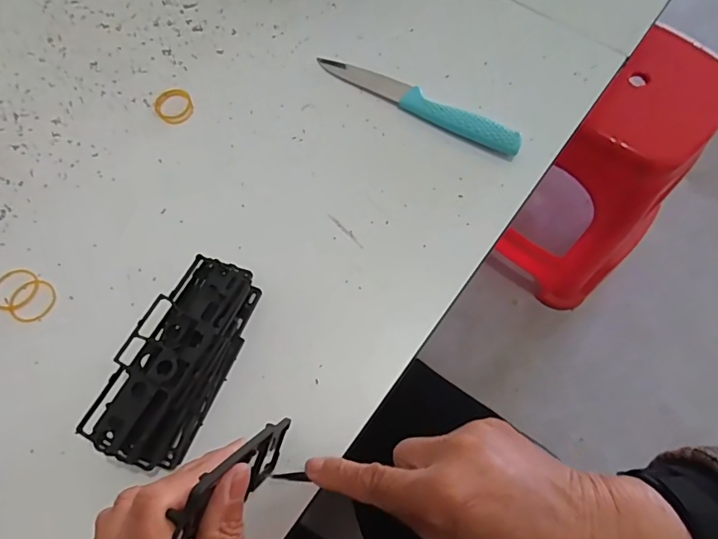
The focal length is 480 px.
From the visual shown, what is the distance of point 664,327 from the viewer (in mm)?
1303

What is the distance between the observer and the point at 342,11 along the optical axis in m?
0.44

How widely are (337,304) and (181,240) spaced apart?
0.13m

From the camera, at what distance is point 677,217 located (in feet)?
4.13

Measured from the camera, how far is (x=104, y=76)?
41.5 centimetres

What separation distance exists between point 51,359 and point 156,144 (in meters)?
0.18

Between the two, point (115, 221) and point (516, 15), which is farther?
point (516, 15)

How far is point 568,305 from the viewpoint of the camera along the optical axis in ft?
3.67

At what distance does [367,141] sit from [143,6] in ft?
0.84

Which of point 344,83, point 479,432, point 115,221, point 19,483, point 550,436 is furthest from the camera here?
point 550,436

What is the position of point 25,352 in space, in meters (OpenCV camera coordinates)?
(-0.225, 0.056, 0.323)

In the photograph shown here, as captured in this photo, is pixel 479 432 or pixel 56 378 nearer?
pixel 479 432

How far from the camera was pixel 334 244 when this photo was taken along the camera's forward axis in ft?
1.15

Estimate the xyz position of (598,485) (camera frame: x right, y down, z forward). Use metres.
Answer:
(0.118, 0.107, 0.237)

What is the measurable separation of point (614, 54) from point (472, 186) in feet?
0.63

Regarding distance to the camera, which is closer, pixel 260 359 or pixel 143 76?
pixel 260 359

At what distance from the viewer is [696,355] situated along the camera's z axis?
1.23m

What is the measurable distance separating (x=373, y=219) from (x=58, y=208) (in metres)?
0.24

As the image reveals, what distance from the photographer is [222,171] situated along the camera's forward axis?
37.7cm

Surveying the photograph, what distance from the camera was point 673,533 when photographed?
0.733 ft

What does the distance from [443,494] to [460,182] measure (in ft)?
0.75

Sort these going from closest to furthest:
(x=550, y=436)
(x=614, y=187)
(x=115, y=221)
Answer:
(x=115, y=221), (x=614, y=187), (x=550, y=436)

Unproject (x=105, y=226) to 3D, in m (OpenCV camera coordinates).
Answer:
(-0.190, -0.032, 0.358)
